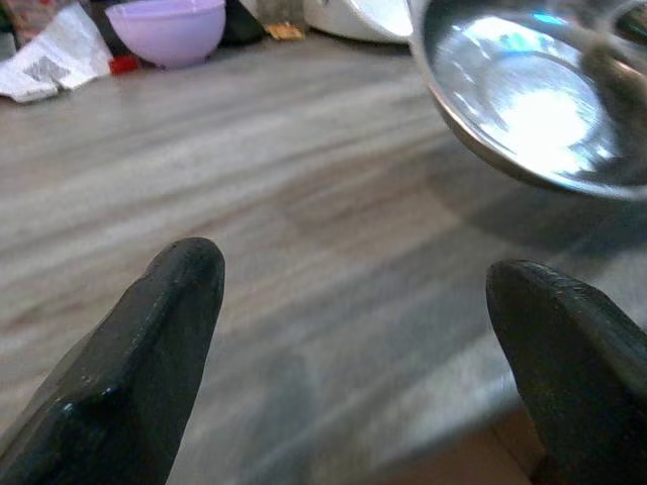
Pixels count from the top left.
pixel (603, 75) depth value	8.1 in
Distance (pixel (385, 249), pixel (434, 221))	1.3 in
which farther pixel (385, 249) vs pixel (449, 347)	pixel (385, 249)
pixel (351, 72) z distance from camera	16.7 in
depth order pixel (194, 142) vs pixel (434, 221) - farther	pixel (194, 142)
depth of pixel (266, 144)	11.8 in
